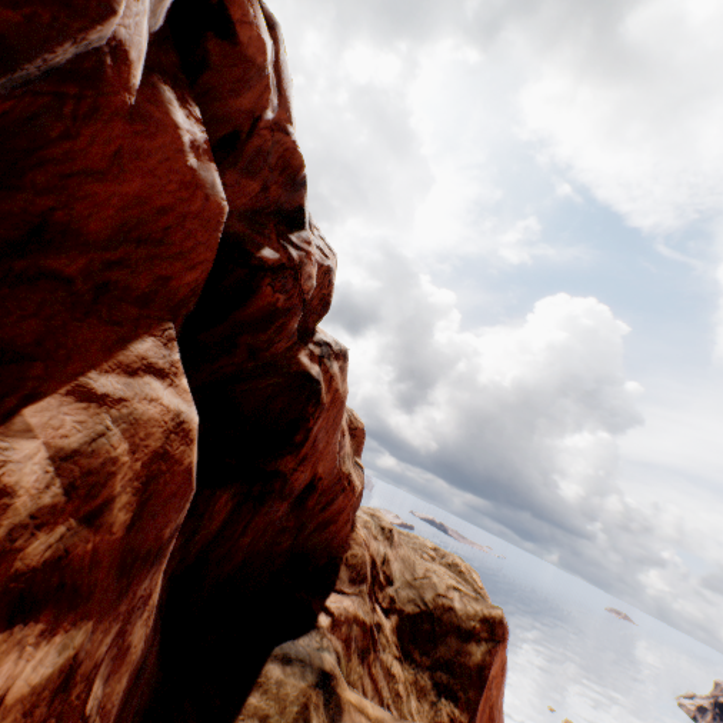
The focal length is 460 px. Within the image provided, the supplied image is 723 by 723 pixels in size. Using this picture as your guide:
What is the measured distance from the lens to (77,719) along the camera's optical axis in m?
3.95

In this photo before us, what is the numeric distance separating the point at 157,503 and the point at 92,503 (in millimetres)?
971

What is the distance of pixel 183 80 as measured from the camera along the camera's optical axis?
16.3ft

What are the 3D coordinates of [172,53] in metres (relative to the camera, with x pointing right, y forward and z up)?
(-2.11, 4.83, 3.44)

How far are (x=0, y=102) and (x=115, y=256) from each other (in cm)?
196

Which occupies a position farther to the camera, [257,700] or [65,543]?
[257,700]

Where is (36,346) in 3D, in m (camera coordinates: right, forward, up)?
(-2.80, 3.90, 0.14)

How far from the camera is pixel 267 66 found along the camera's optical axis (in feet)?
21.8

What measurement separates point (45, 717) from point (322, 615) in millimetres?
8707

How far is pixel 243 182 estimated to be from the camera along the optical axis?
7916mm

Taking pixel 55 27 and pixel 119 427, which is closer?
pixel 55 27

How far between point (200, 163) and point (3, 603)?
446 centimetres

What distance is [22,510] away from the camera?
127 inches

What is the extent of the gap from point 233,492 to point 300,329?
3.94 metres

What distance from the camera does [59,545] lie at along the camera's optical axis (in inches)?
138

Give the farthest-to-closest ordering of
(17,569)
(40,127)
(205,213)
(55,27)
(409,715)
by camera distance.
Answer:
(409,715), (205,213), (40,127), (17,569), (55,27)

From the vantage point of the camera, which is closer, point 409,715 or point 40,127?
point 40,127

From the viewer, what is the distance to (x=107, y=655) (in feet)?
14.8

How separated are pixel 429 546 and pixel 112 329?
20.7 m

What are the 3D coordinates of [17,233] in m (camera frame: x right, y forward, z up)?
(-2.96, 3.83, 1.11)

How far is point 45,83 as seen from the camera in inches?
120

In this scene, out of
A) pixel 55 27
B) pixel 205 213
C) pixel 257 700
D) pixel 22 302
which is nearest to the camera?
pixel 55 27

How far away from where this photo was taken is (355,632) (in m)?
12.0
